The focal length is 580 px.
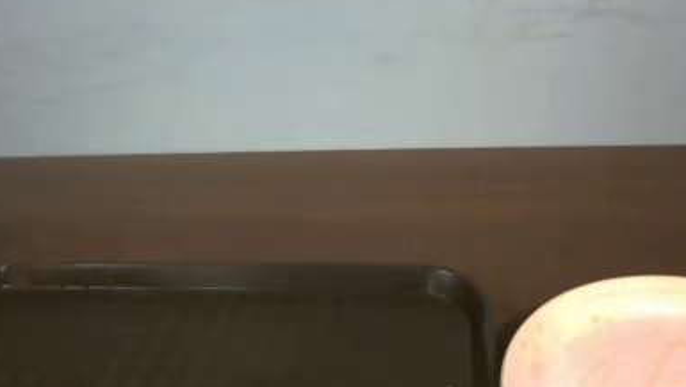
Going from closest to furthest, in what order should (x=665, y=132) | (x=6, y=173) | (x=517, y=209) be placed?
(x=517, y=209)
(x=665, y=132)
(x=6, y=173)

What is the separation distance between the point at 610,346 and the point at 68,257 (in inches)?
16.20

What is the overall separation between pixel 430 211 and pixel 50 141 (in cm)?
46.8

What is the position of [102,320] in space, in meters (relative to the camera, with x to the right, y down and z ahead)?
(-0.167, 0.088, 0.400)

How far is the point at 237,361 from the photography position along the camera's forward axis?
0.350 meters

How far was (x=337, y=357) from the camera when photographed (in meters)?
0.346

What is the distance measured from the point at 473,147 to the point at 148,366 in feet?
1.270

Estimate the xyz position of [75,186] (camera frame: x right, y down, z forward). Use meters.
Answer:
(-0.279, -0.007, 0.609)

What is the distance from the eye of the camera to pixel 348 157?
60.5 centimetres

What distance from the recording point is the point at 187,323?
387 millimetres

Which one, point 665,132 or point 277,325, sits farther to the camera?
point 665,132

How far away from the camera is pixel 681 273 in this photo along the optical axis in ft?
1.257

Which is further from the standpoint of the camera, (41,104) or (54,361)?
(41,104)

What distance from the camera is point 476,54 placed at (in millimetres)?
560

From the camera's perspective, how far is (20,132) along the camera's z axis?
2.260 feet

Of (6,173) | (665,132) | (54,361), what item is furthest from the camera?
(6,173)

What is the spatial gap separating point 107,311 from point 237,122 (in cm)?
28.2

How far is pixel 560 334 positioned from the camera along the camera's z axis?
0.325m

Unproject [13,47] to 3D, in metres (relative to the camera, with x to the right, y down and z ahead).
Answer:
(-0.360, -0.159, 0.641)

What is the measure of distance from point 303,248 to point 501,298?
0.160 metres

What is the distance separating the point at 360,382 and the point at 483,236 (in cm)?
17.6

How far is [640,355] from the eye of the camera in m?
0.315
